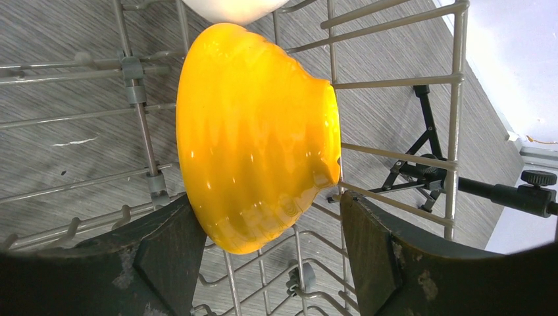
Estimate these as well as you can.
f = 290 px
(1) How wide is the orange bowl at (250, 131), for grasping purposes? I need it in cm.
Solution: Around 6.3 centimeters.
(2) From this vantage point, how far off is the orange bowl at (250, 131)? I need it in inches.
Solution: Around 4.0 inches.
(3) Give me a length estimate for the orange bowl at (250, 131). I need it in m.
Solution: Around 0.090 meters.
